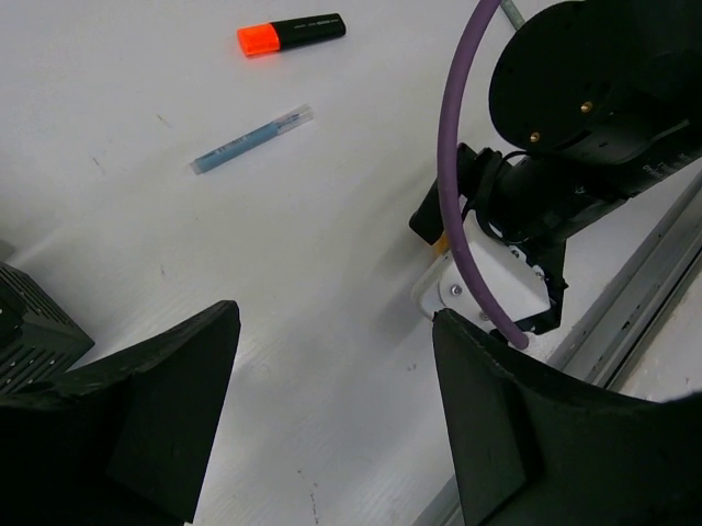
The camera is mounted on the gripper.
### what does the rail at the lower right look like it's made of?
it looks like metal, probably aluminium.

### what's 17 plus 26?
17 plus 26 is 43.

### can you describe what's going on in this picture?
a gripper with two dark fingers is looking down at a pale, slightly scuffed work surface with a couple of writing tools lying on it. on the right there's a black robot arm or similar device with a curved purple tube in front of it. a metal rail runs along the lower right, and part of a dark slotted object shows at the left edge.

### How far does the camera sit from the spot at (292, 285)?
roughly 35.2 cm

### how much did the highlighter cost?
there's no way to tell its price from the photo.

